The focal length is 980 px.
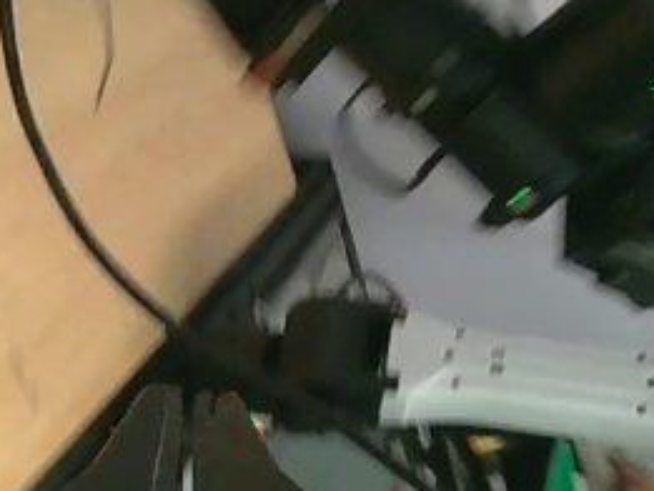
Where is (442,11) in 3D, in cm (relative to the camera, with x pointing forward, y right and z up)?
(38.8, 4.3, 8.9)

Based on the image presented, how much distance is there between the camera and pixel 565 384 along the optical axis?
2.007ft

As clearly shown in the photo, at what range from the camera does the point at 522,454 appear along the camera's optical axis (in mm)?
1291

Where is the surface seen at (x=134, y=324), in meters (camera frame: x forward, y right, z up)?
(0.652, -0.131, -0.053)

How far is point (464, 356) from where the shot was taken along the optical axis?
2.049 ft

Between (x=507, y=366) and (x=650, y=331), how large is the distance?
0.371 meters

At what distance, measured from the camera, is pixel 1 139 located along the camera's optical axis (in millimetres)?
552

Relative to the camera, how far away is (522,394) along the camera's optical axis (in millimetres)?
612

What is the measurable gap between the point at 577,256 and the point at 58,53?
35.4cm

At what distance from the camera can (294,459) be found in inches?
33.53

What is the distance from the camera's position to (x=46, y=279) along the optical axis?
0.576 metres

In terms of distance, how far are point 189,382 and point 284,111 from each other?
0.352 m

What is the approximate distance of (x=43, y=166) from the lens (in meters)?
0.584

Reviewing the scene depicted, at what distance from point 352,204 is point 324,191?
0.045 m

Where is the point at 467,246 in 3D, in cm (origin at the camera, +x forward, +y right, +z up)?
(96.6, 13.1, -0.2)

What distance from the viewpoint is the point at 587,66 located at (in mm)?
359

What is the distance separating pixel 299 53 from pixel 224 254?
38.6 cm

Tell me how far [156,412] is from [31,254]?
46.8 centimetres
